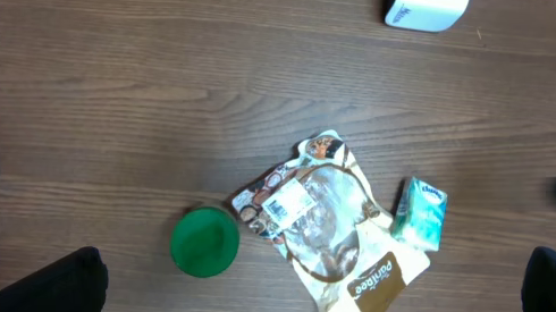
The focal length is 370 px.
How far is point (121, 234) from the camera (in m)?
0.424
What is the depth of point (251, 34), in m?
0.464
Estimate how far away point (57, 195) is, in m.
0.418
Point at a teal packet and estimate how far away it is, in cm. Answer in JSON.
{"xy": [423, 201], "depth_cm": 43.5}
